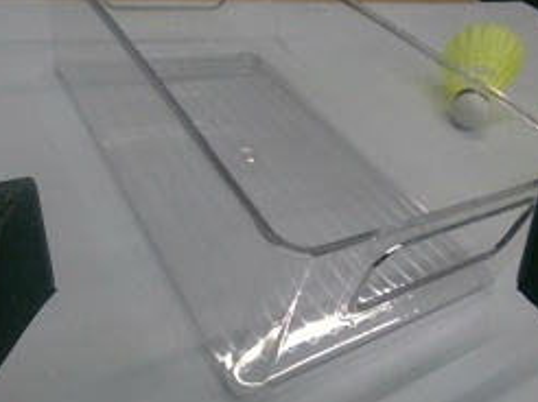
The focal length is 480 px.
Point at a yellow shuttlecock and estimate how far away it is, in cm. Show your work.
Pixel: (486, 51)
Opposite edges: (446, 49), (501, 89)
Size in the image = √((501 − 446)² + (89 − 49)²) = 68 px
Actual size ≈ 5.3 cm
Depth = focal length × actual size / size in the image = 480 × 5.3 / 68 = 37.4 cm
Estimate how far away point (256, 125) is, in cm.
30.5
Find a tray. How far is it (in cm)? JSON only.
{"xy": [331, 210], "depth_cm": 25.6}
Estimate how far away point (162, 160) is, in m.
0.258
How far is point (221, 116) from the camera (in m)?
0.303
